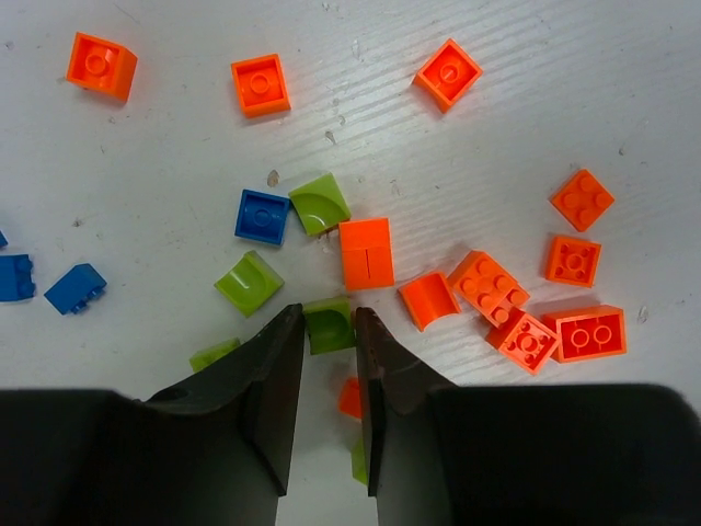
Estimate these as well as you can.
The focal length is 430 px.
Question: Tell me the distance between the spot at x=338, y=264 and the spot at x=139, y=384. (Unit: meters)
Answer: 0.084 metres

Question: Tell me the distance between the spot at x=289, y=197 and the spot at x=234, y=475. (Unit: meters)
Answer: 0.096 metres

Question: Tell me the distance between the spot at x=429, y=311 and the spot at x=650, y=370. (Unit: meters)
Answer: 0.089 metres

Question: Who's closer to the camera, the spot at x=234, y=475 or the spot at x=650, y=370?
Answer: The spot at x=234, y=475

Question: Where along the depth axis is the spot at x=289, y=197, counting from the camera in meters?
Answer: 0.143 metres

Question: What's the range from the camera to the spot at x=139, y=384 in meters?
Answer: 0.154 metres

